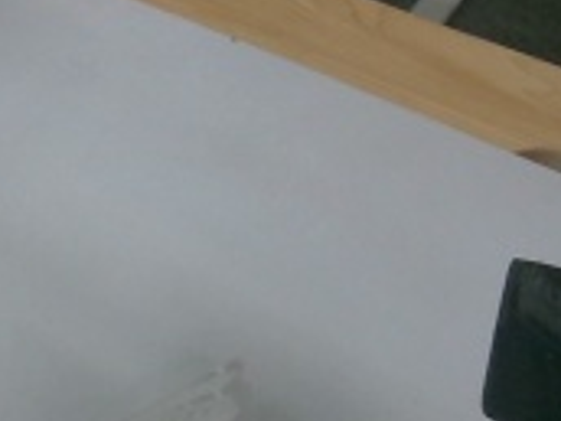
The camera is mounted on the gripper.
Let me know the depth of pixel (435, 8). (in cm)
142.8 cm
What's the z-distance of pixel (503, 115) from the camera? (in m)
0.356 m
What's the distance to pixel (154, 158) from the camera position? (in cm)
27.5 cm
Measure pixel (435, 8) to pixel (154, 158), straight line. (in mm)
1250 mm
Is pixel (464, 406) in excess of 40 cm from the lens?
no
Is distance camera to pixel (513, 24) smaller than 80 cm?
no
